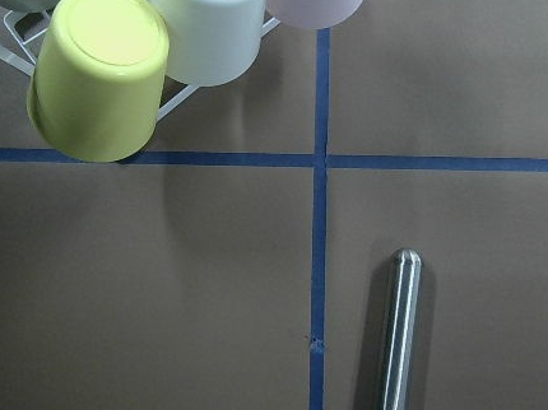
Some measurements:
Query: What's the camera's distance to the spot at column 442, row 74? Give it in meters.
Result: 0.437m
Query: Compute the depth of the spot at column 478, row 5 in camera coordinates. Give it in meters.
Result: 0.439m
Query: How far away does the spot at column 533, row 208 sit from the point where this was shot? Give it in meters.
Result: 0.426m
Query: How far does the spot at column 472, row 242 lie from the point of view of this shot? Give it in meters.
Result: 0.427m
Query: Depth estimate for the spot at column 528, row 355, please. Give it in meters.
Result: 0.419m
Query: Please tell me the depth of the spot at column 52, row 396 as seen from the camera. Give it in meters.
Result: 0.437m
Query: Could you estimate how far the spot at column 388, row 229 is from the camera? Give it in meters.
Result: 0.431m
